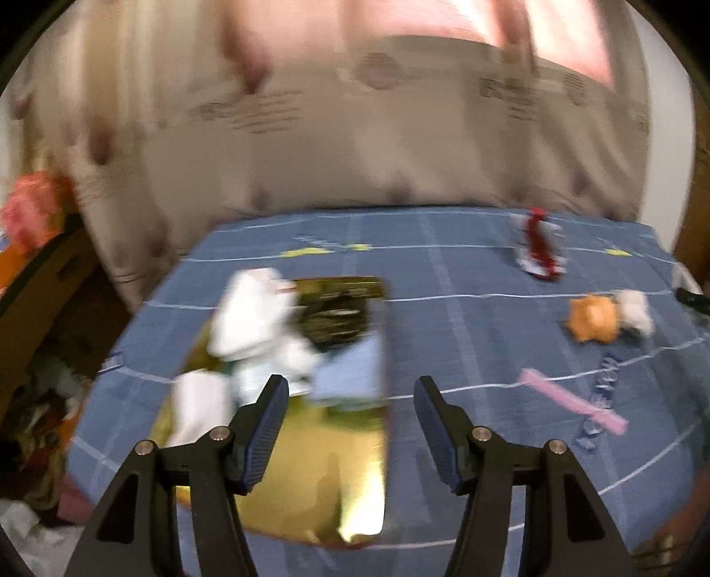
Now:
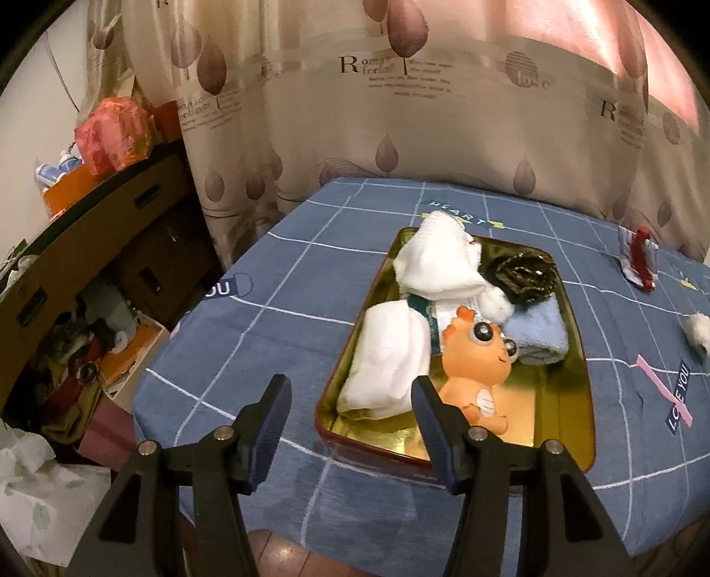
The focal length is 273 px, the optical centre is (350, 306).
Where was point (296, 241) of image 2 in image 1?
[168, 306]
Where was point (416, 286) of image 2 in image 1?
[212, 351]
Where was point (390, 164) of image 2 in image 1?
[262, 203]
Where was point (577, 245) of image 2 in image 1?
[459, 247]
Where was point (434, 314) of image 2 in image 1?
[239, 374]
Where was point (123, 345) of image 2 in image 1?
[74, 410]
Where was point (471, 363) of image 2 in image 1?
hidden
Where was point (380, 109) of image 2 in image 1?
[244, 151]
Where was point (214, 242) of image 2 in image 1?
[127, 305]
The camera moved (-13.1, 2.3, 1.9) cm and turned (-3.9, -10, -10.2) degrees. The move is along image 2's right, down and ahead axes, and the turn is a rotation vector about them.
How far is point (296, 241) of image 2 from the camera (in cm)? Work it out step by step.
In image 1: (168, 306)
Lens distortion: too large to triangulate
Estimated depth ≈ 37.5 cm
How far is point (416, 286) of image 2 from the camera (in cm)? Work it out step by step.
In image 1: (212, 351)
Lens distortion: too large to triangulate
Estimated depth ≈ 20.8 cm
